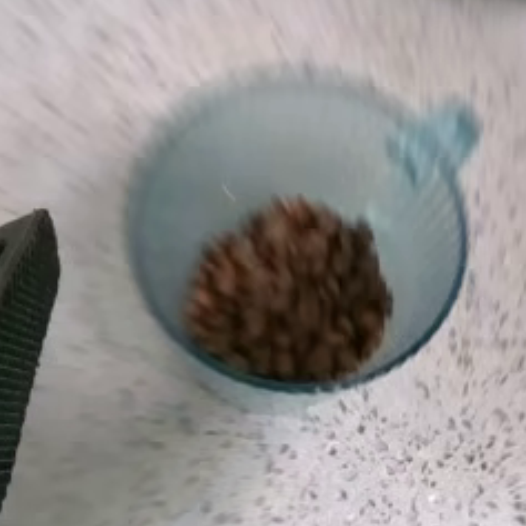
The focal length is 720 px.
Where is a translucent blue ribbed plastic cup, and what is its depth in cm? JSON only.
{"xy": [294, 132], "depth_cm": 21.1}
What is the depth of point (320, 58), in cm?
31.1
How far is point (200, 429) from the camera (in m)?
0.26
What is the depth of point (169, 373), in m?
0.27
